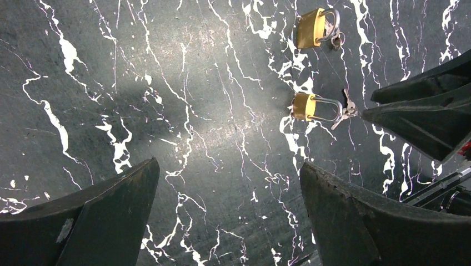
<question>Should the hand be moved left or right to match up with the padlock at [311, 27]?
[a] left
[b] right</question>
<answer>[b] right</answer>
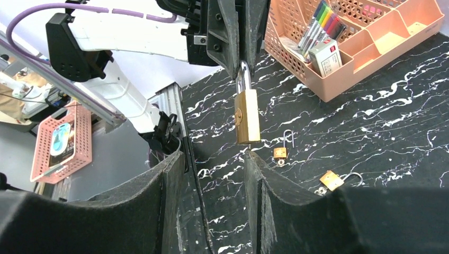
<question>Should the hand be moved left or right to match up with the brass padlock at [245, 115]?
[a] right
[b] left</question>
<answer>[a] right</answer>
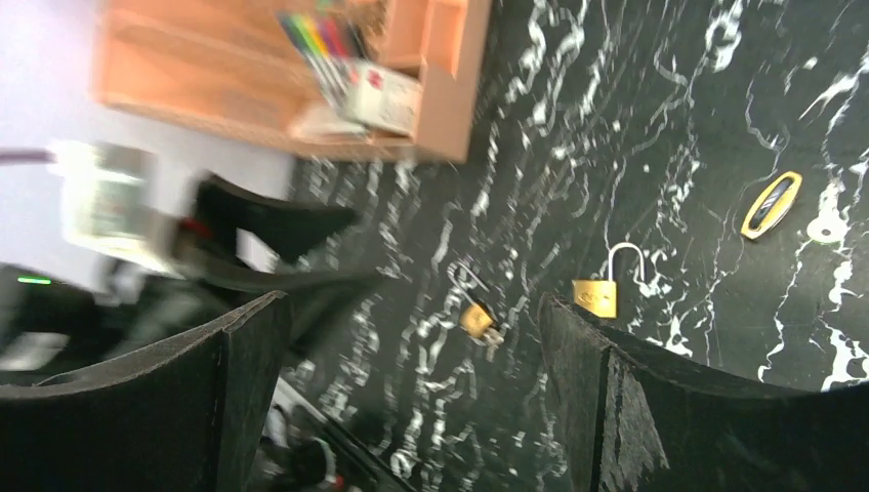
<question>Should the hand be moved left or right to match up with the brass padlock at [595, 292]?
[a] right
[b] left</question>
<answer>[a] right</answer>
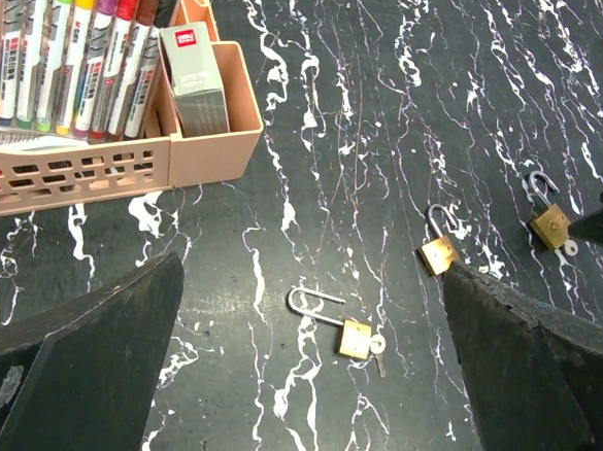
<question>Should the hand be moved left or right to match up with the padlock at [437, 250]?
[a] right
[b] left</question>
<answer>[a] right</answer>
